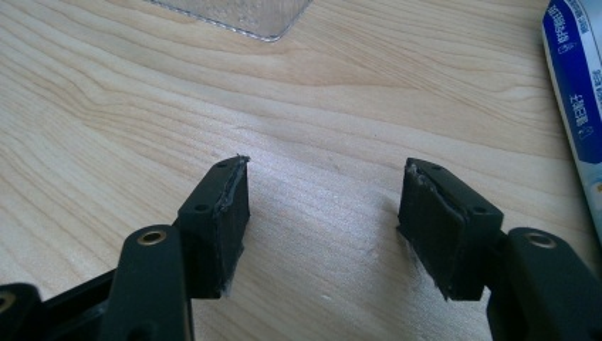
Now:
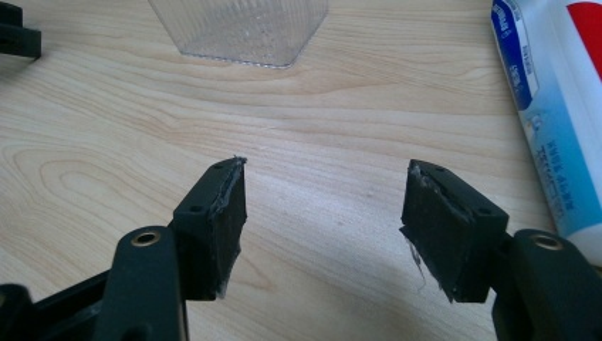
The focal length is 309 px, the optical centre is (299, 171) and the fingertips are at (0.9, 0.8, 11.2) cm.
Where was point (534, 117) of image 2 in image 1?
out of view
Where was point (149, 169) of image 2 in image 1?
[50, 164]
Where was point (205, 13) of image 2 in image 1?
out of view
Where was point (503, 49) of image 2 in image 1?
[558, 67]
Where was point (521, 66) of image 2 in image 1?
[591, 98]
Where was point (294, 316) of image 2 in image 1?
out of view
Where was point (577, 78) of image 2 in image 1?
out of view
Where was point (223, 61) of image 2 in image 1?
[185, 15]
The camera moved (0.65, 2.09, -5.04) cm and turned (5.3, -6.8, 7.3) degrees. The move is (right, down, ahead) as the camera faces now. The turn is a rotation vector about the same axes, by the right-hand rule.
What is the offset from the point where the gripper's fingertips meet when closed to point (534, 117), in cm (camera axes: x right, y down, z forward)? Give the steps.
In image 1: out of view, so can't triangulate
Estimated depth ≈ 13.3 cm
Right of the camera = (x - centre x) * depth / focal length = (534 - 299) * 13.3 / 309 = 10.1 cm
Down from the camera = (y - centre y) * depth / focal length = (117 - 171) * 13.3 / 309 = -2.3 cm
Offset = (right, down, depth) - fingertips = (10.1, -2.3, 13.3) - (0.9, 0.8, 11.2) = (9.2, -3.1, 2.1) cm
Between the fingers? no
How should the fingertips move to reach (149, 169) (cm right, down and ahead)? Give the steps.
In image 1: (50, 164)
Lens distortion: small
Without the rotation = (50, 164) rotated by (-5.3, 6.8, -7.3) degrees = (107, 219)
Parallax in y = 219 - 169 = 50 px
Pixels from centre = 219 - 171 = 48 px
Depth = (focal length * move down - pixels from centre * move ahead) / parallax = (309 * 2.09 - 48 * (-5.04)) / 50 = (645.81 - (-241.92)) / 50 = 887.73 / 50 = 17.8 cm
Right of the camera = (x - centre x) * depth / focal length = (149 - 299) * 17.8 / 309 = -8.6 cm
Down from the camera = (y - centre y) * depth / focal length = (169 - 171) * 17.8 / 309 = -0.1 cm
Offset = (right, down, depth) - fingertips = (-8.6, -0.1, 17.8) - (0.9, 0.8, 11.2) = (-9.5, -0.9, 6.6) cm
Between the fingers? no
